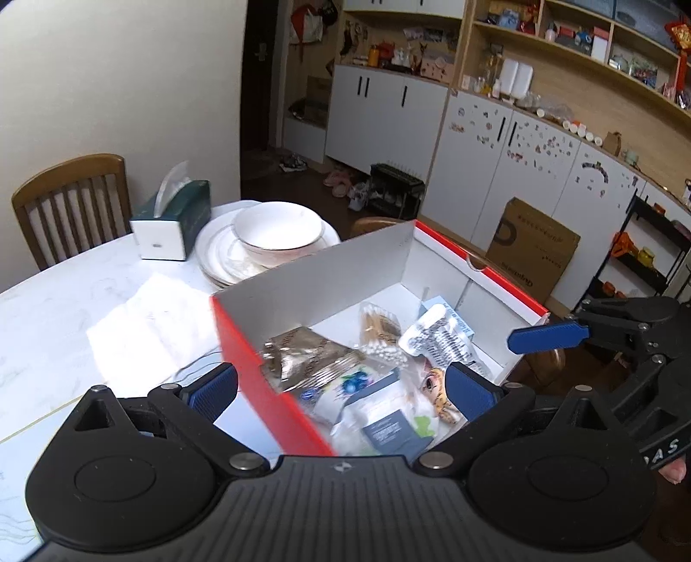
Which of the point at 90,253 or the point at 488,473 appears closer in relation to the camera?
the point at 488,473

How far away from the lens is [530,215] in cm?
145.6

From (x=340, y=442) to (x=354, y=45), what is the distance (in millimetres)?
2707

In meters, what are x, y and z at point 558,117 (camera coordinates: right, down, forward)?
(1.172, -0.922, 1.276)

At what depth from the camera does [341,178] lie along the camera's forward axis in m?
2.468

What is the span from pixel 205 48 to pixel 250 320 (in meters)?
1.107

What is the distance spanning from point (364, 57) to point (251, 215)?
2374 millimetres

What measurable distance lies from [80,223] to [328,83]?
2.134 meters

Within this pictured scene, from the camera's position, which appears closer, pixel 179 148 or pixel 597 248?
pixel 179 148

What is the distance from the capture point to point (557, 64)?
123.9 cm

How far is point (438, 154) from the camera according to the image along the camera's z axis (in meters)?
1.835

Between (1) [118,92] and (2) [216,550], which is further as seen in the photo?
(1) [118,92]

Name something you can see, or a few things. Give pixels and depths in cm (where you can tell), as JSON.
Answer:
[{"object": "green tissue box", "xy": [172, 224], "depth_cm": 41.3}, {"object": "white marble table", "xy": [51, 311]}, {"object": "blister pack", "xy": [436, 336], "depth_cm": 35.0}, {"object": "brown patterned pouch", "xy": [302, 355], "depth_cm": 29.9}, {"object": "dark blue card", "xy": [391, 430], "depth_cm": 24.7}, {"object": "red-and-white cardboard box", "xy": [328, 276], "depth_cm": 36.1}]

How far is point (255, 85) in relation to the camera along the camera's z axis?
248.6 centimetres

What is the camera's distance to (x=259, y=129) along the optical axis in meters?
2.801

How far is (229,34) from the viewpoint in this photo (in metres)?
0.862

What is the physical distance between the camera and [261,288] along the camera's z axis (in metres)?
0.302

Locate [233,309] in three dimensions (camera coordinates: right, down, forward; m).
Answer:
(-0.101, 0.020, 0.291)
